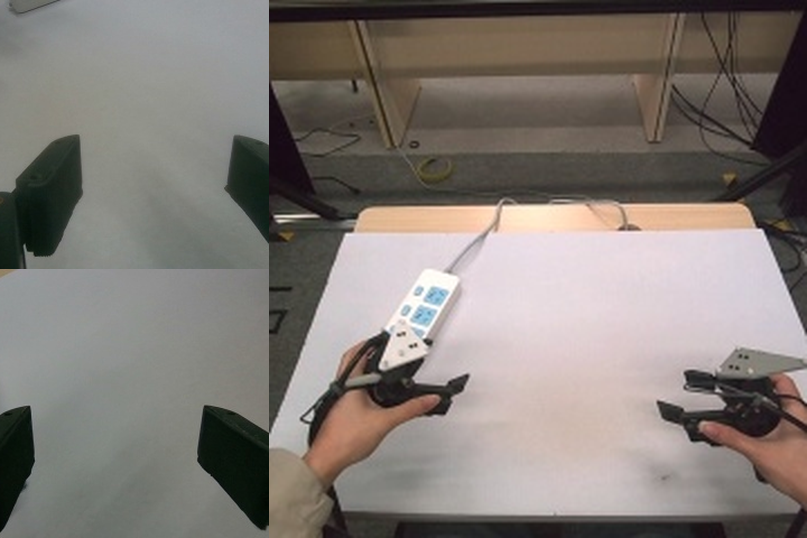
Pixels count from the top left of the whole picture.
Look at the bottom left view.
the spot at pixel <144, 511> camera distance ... 16.6 centimeters
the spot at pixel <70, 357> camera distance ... 24.1 centimeters
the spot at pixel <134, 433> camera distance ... 19.8 centimeters
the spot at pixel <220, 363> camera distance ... 24.7 centimeters
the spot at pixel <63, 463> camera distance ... 18.0 centimeters
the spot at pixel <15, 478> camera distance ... 7.5 centimeters
